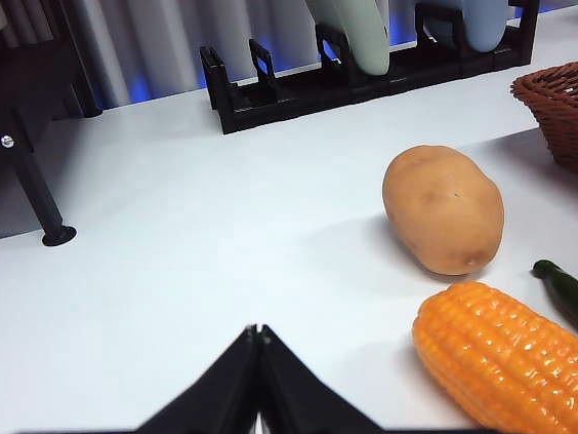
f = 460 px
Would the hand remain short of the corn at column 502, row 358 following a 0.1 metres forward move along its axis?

no

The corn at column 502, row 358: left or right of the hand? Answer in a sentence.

In the photo, the corn at column 502, row 358 is found to the right of the gripper.

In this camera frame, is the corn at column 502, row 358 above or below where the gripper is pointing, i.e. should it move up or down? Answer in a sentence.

In my own camera frame, to point at the corn at column 502, row 358 I have to go down.

